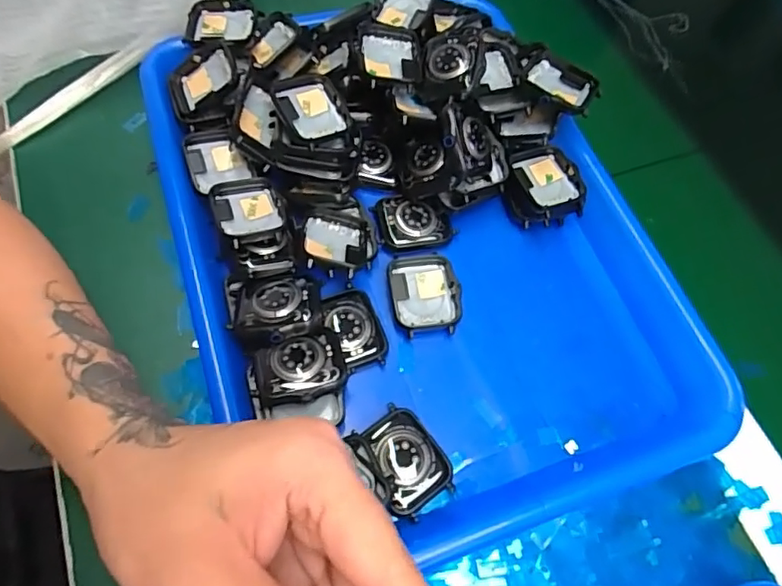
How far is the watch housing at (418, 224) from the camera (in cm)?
32.7
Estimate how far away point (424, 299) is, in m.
0.306
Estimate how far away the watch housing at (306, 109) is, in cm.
31.8
